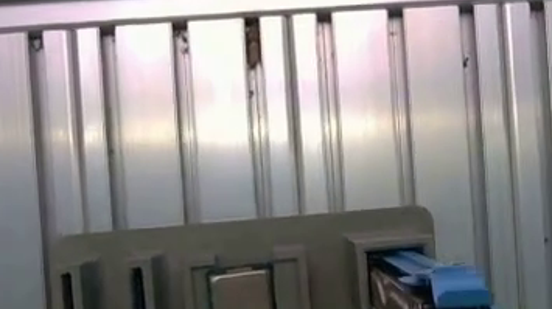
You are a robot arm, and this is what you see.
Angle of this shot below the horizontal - 85°
